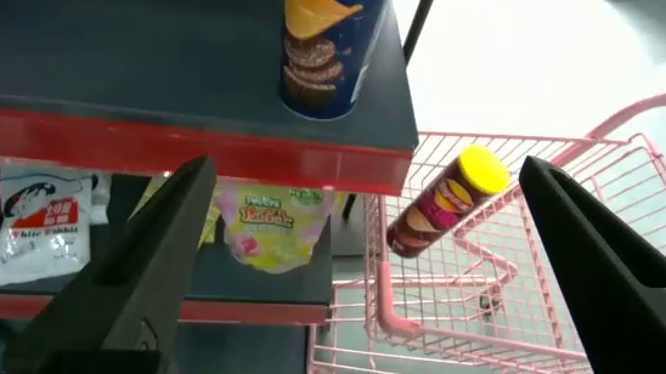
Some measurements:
**Question:** Is the spot at (175, 46) more than 0.1 meters from where the picture was taken? Answer yes or no.
**Answer:** yes

**Question:** Estimate how far the spot at (614, 3) lies from the spot at (270, 77) in the physical scene. A rough figure will do.
**Answer:** 3.5 meters

**Question:** What is the distance between the camera and the spot at (270, 77)? A rough figure will do.
**Answer:** 0.3 meters from the camera.

